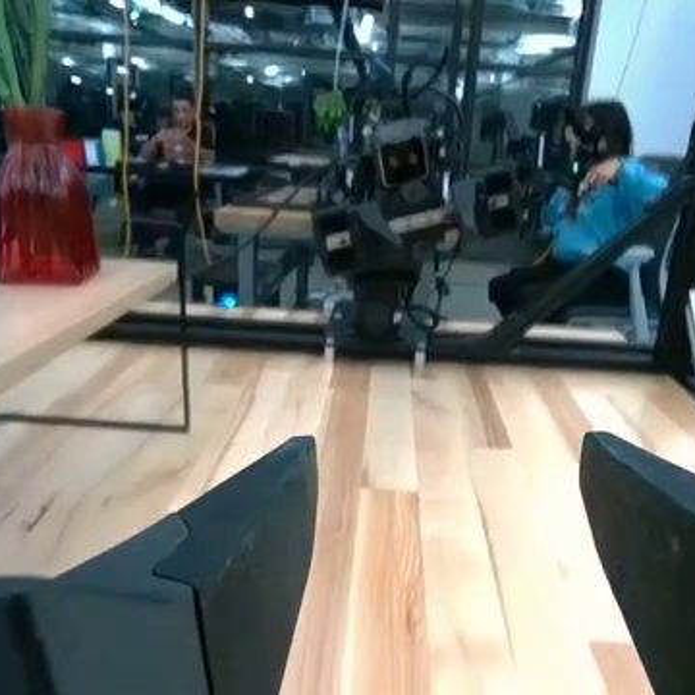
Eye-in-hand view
In this wrist-cam shot, is the red vase on the left or the right side of the fingers?
Answer: left
Ignoring left-right and up-down, how far ahead of the fingers along the tool axis is the red vase, in inches?
Answer: 12.3 in
